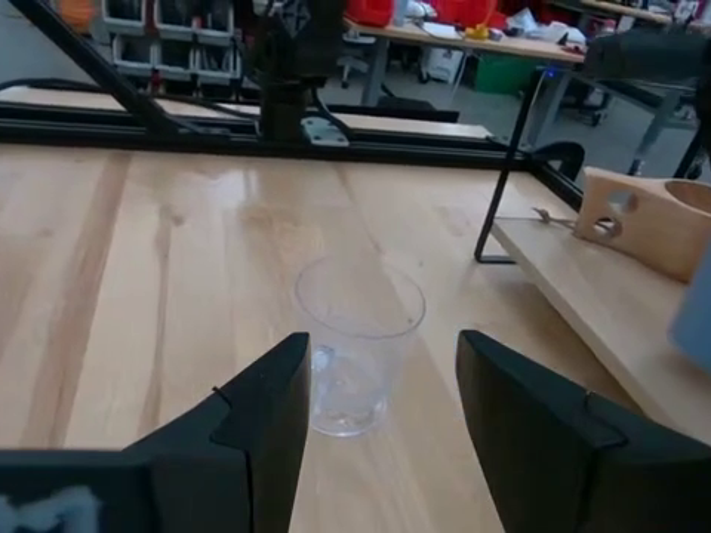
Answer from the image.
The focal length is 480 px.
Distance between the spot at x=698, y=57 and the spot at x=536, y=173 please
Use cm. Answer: Roughly 46.1 centimetres in a straight line.
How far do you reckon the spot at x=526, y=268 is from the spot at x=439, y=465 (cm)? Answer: Somewhere around 19.5 centimetres.
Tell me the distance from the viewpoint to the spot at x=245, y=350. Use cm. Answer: Somewhere near 32.3 centimetres.
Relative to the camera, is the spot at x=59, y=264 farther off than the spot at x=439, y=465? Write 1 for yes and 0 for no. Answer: 1
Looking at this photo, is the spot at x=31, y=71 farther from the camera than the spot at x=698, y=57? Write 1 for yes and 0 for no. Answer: 1
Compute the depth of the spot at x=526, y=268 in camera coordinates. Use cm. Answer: Roughly 40.6 centimetres from the viewpoint.
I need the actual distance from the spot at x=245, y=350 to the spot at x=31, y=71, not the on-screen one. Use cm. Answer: It's about 349.2 centimetres.
